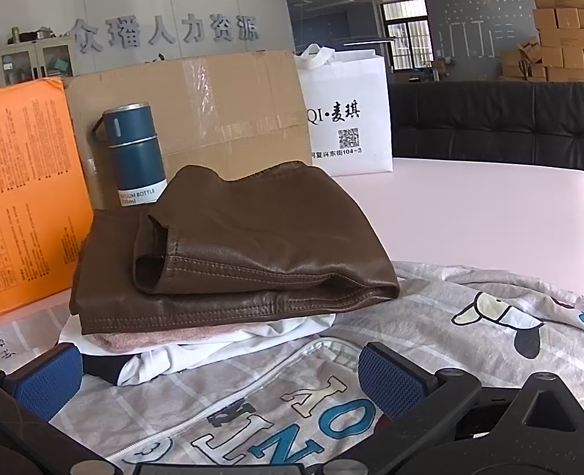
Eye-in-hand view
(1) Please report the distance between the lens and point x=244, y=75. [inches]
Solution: roughly 26 inches
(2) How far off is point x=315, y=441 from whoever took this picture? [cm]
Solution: roughly 24 centimetres
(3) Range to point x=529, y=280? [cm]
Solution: roughly 33 centimetres
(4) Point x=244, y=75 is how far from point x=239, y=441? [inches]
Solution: roughly 23 inches
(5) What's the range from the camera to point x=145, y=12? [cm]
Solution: roughly 419 centimetres
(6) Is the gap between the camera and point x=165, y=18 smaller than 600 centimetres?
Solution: yes
